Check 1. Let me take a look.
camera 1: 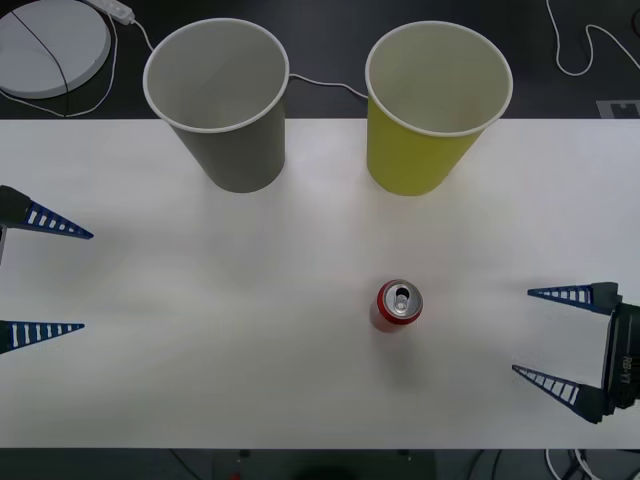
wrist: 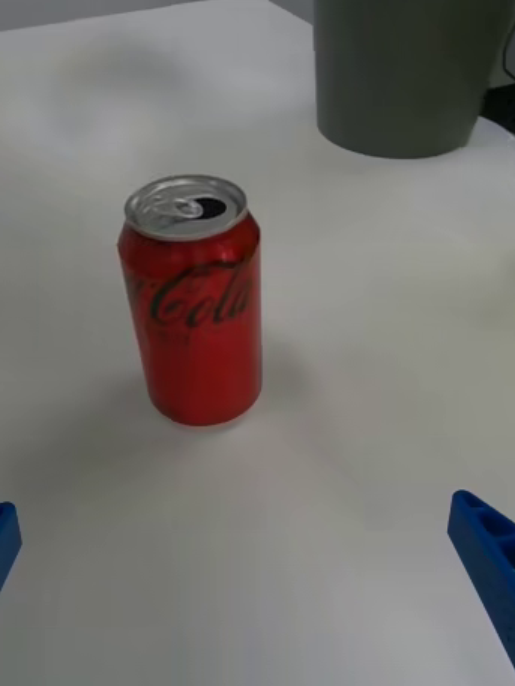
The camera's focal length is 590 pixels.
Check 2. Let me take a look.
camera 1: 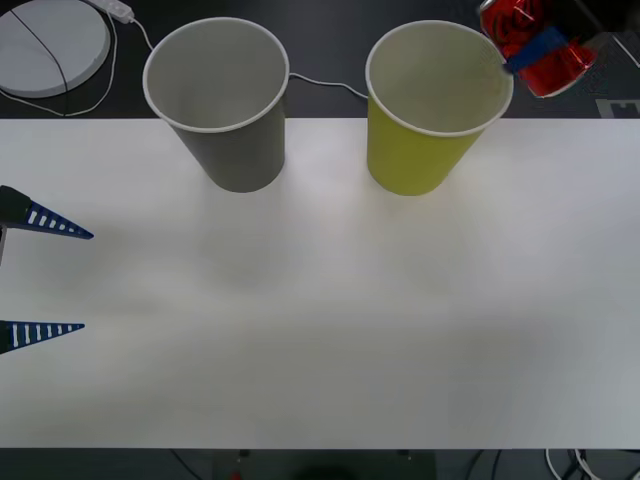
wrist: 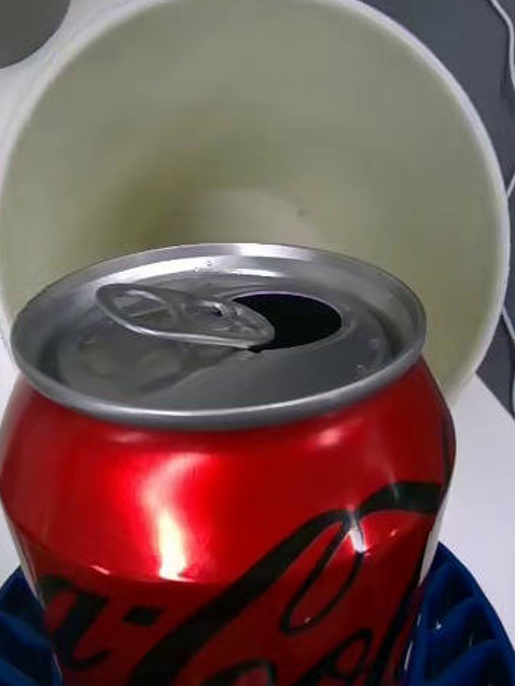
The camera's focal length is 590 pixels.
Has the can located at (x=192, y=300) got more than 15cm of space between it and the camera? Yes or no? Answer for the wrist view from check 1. yes
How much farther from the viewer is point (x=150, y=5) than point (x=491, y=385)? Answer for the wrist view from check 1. about 128.5cm
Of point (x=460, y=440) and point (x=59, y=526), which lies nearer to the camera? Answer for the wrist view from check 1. point (x=59, y=526)
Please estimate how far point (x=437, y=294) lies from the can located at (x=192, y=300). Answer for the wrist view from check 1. about 21.4cm
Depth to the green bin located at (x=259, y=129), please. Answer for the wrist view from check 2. about 34.3cm
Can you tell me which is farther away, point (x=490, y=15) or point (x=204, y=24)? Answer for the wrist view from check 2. point (x=490, y=15)
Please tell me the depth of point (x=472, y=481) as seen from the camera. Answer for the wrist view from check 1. about 30.0cm
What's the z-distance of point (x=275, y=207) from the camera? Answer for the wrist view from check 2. about 44.5cm
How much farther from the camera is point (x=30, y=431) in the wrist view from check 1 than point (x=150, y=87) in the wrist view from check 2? 4.5cm
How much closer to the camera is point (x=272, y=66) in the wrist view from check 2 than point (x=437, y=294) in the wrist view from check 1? 13.2cm
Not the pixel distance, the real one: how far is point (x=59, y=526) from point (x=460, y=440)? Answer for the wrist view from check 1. about 21.0cm
